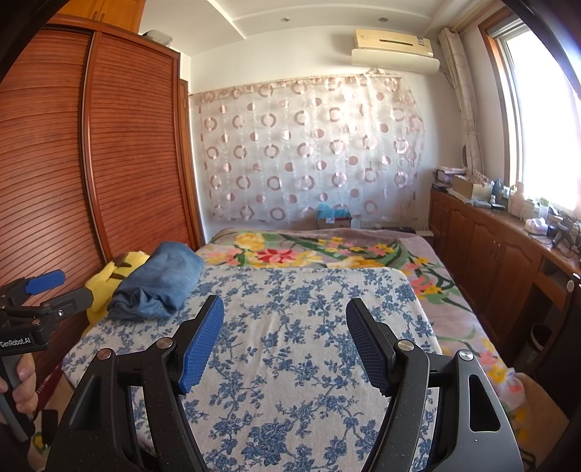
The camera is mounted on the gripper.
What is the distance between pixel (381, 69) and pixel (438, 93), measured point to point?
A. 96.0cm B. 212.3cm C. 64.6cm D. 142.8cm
C
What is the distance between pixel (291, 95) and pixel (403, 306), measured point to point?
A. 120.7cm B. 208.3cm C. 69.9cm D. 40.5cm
B
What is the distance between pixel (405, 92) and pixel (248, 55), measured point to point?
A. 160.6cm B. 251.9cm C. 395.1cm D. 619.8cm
A
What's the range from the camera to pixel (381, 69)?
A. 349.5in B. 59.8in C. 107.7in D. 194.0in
B
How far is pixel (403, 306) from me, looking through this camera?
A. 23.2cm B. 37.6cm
B
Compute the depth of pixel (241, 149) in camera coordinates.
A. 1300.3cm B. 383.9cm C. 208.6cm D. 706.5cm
C
